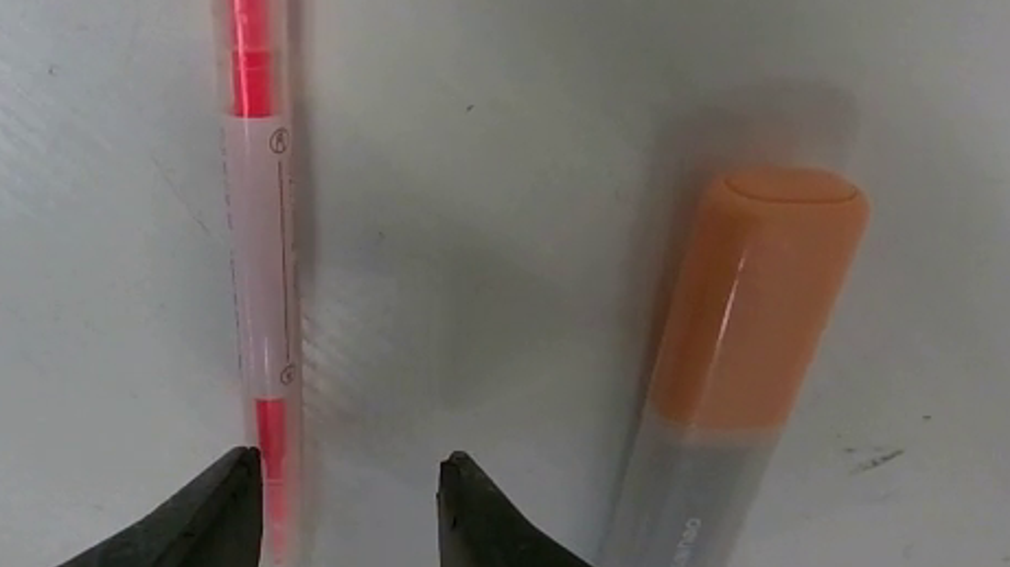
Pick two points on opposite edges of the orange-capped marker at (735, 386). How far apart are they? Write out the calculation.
True size ≈ 2.3 cm
Edges: (658, 355), (792, 409)
Apparent size = √((792 − 658)² + (409 − 355)²) = 144 px
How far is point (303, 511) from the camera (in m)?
0.172
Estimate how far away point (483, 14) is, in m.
0.118
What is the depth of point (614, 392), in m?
0.157
